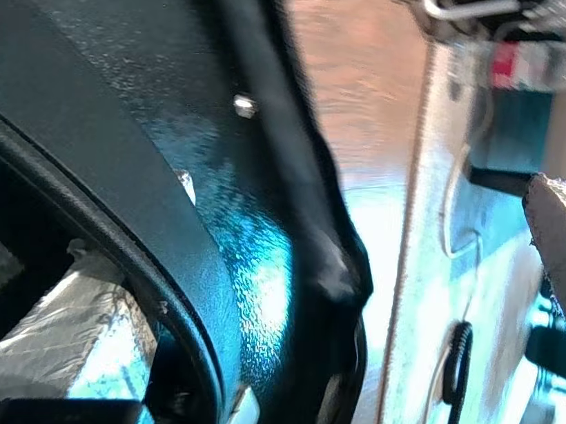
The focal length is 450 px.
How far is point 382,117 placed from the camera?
0.427 metres

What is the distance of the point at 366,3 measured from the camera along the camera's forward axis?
363 millimetres

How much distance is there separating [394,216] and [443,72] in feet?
0.586

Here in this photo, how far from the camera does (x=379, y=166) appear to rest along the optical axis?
17.58 inches

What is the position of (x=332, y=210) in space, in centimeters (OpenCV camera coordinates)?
(4.2, -0.1, 37.7)

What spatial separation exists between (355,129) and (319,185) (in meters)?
0.073

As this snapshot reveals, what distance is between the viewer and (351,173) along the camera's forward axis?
1.335 feet

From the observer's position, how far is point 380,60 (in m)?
0.400

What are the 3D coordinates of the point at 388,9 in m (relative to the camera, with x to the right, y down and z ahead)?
(0.095, -0.182, 0.389)

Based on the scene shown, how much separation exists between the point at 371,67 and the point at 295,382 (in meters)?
0.293

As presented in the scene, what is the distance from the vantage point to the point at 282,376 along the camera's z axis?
1.261ft

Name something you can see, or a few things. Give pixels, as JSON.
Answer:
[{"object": "black speckled case", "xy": [103, 103]}]

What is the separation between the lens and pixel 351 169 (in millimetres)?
405

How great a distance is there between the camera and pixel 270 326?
0.357 m

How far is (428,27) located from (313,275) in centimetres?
28.6
